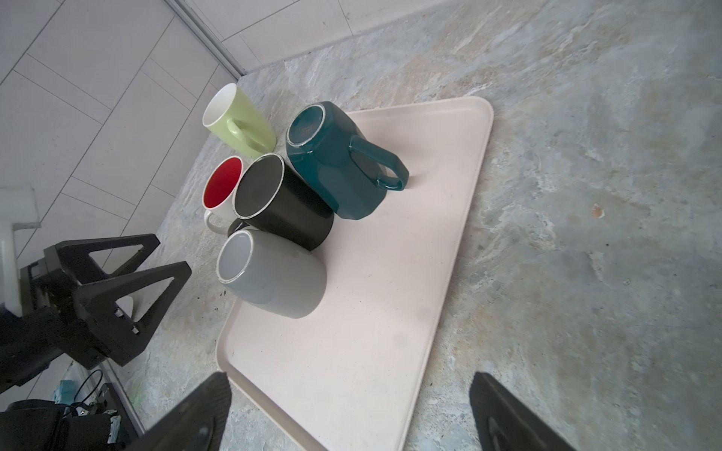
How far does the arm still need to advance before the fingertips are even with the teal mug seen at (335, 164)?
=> 0.198 metres.
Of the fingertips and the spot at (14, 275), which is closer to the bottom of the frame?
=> The fingertips.
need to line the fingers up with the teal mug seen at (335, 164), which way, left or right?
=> Left.
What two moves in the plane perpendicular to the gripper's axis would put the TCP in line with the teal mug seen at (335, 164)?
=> Left 0.016 metres and up 0.036 metres.
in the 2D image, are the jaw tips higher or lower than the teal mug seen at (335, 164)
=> Lower.
